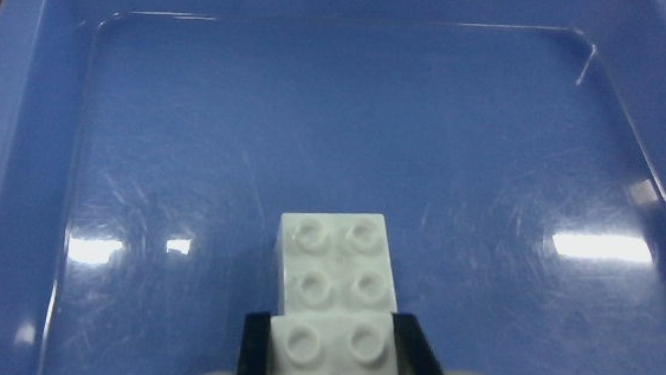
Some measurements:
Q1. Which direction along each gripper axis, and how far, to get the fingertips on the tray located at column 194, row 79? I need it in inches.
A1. The TCP reaches the tray located at column 194, row 79 after a tool-frame translation of 1.9 inches left, 3.1 inches up and 2.6 inches forward.

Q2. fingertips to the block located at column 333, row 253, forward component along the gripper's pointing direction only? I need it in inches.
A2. Measured along the approach axis, the fingertips are short of the block located at column 333, row 253 by 0.3 inches.

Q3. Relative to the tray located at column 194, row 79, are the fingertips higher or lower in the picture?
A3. In the picture, the fingertips appear lower than the tray located at column 194, row 79.

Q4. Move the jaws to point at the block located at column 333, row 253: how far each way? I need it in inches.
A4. Getting the TCP in line with the block located at column 333, row 253 takes 0.0 inches right and 1.0 inches up.

